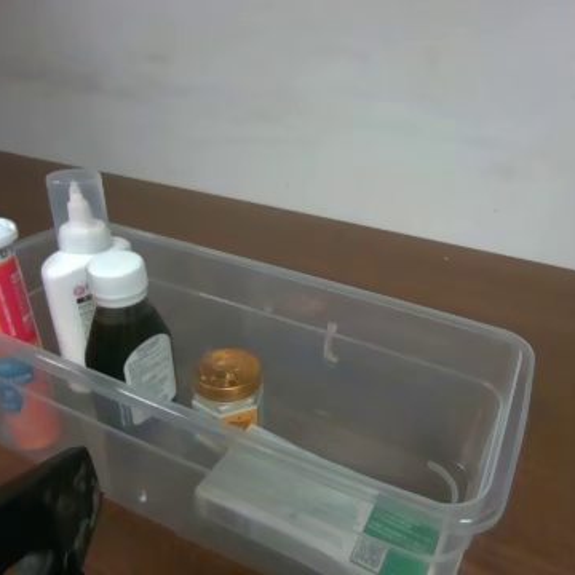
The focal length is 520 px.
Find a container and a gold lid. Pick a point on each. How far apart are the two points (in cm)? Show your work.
Container: pixel (396, 388), depth ≈ 30.9 cm
Gold lid: pixel (227, 382), depth ≈ 30.5 cm
Gap across the image ≈ 10.0 cm
Depth gap = 30.9 − 30.5 = 0.4 cm
Total distance = √(gap across the image² + depth gap²) = √(10.0² + 0.4²) = 10.0 cm
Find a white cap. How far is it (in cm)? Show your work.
Position in the image: (117, 272)
Edges: (117, 251), (117, 307)
Span in pixels = 307 − 251 = 56 px
True span ≈ 3.1 cm
Distance = focal length × true span ÷ span in pixels = 520 × 3.1 ÷ 56 = 28.8 cm
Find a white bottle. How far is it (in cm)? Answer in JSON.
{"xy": [85, 237], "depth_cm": 31.3}
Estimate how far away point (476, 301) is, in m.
0.52
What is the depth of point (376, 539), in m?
0.23
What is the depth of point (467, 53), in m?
0.54
